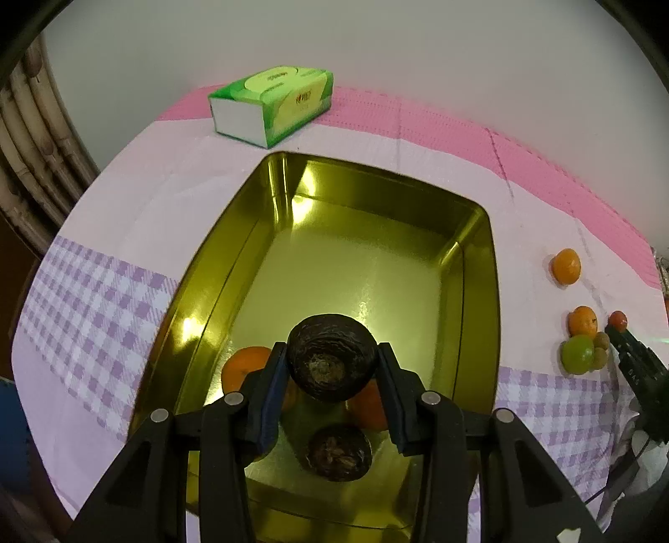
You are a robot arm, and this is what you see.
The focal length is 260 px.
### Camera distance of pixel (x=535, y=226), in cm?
23.5 centimetres

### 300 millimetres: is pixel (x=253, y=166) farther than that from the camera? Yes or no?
no

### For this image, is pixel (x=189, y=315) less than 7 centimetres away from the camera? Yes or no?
no

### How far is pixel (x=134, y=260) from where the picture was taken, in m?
0.181 metres

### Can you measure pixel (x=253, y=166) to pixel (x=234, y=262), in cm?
12.4 centimetres

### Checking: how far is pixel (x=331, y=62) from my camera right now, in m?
0.310 metres

